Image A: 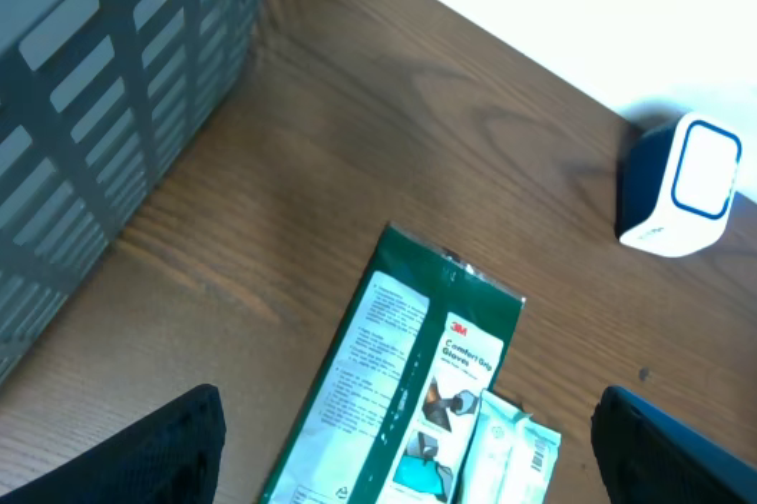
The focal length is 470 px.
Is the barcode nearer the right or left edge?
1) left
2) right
2) right
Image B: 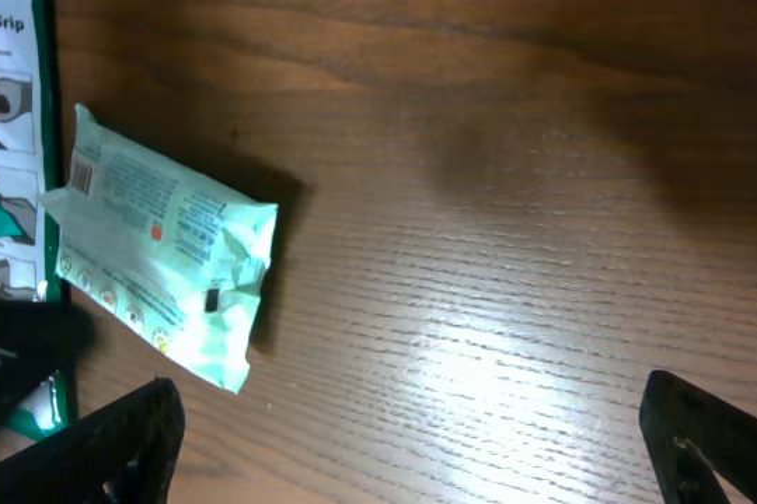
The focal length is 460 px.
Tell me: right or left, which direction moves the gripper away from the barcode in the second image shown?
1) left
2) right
2) right
